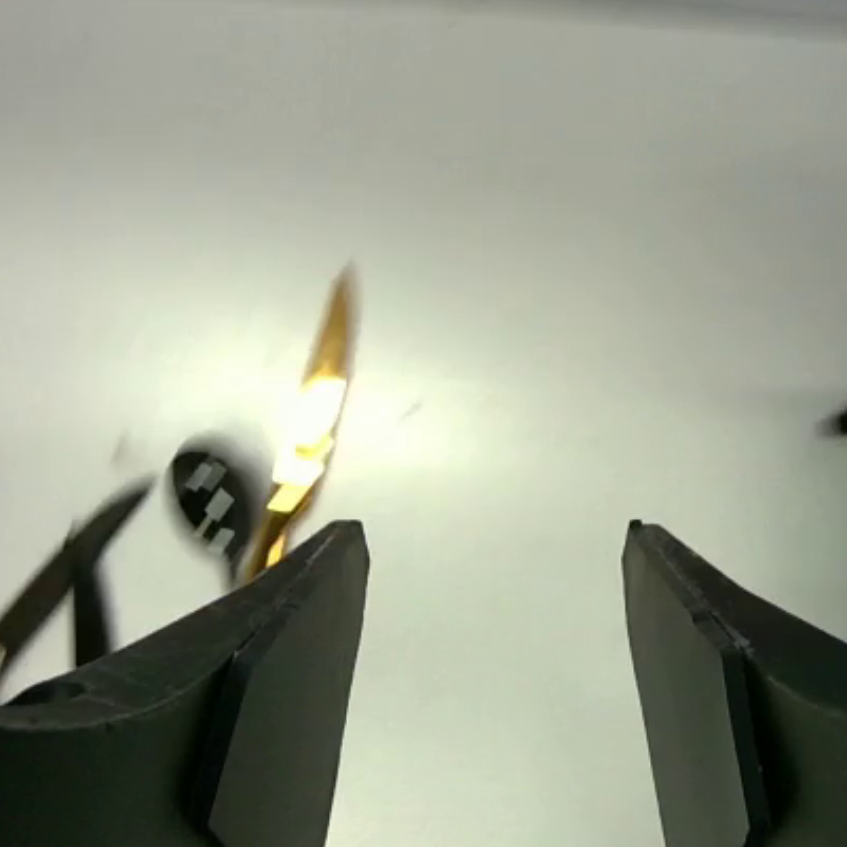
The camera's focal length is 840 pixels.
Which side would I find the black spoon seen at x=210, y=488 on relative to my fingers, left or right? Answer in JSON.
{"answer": "left"}
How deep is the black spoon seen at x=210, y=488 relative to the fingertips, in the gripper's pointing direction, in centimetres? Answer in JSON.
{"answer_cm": 13.9}
